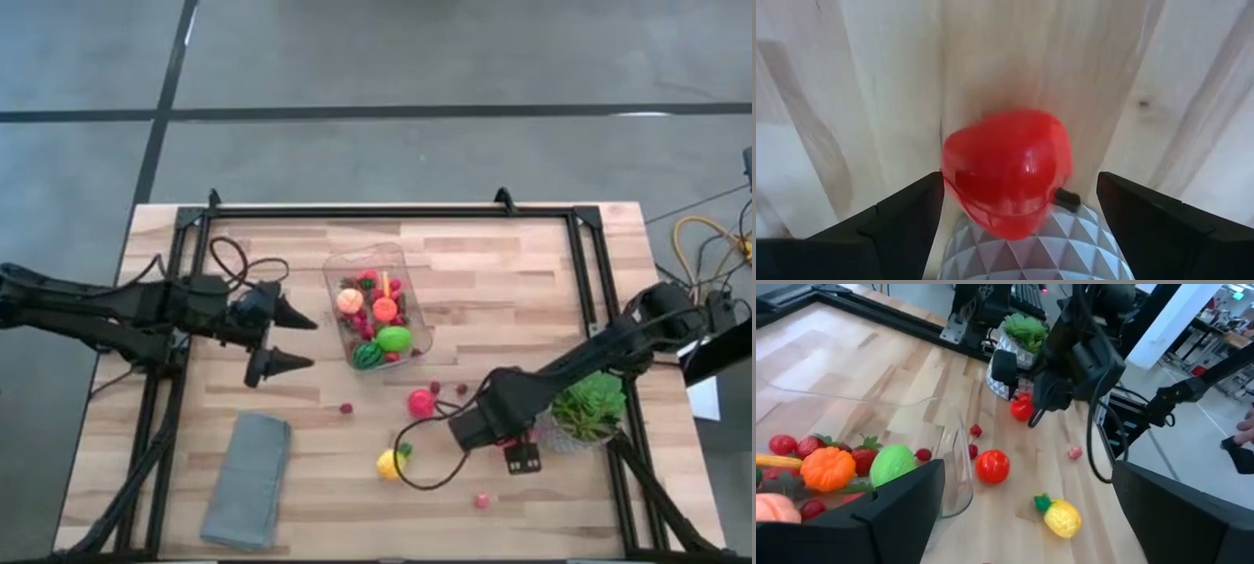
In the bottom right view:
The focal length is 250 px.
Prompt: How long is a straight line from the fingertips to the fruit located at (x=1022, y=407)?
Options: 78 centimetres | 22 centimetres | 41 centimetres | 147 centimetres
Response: 41 centimetres

